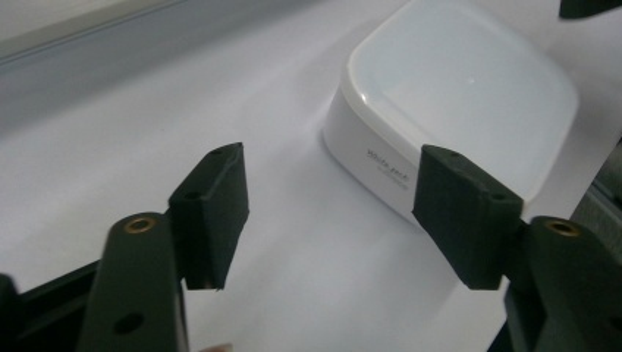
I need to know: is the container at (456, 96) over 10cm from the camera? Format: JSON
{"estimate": true}

